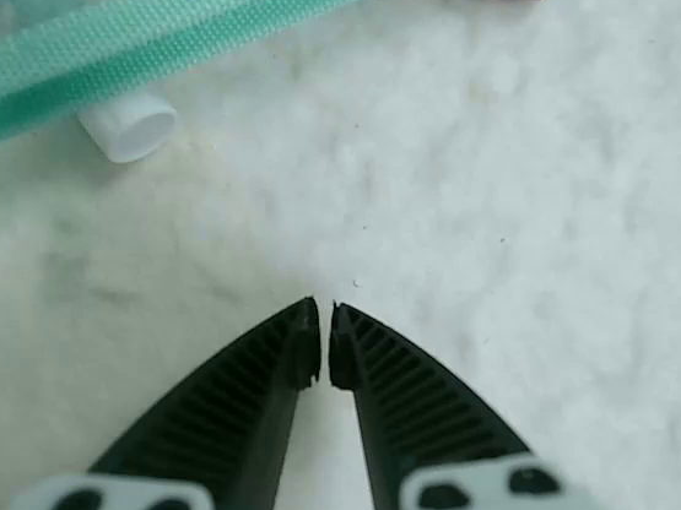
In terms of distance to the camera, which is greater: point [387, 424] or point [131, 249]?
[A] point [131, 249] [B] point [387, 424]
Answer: A
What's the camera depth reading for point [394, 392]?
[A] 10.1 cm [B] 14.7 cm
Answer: A
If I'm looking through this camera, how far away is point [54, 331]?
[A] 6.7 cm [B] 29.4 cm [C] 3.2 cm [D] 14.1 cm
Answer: D
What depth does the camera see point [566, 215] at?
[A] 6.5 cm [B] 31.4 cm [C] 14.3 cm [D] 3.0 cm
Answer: C
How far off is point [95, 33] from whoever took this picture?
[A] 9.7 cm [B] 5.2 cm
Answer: A
